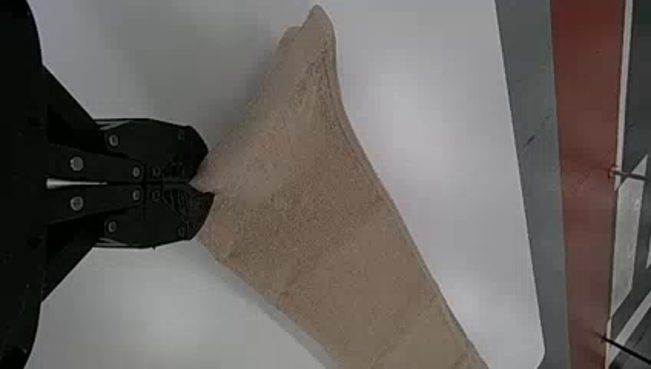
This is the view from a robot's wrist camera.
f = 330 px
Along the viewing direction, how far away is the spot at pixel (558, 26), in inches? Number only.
72.5

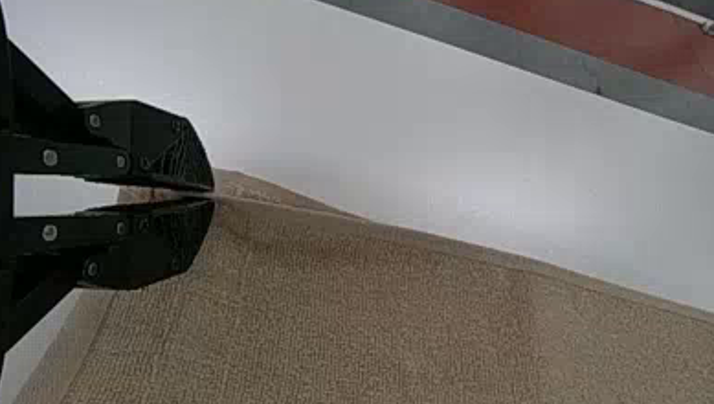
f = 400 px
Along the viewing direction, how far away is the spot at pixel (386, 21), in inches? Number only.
68.3

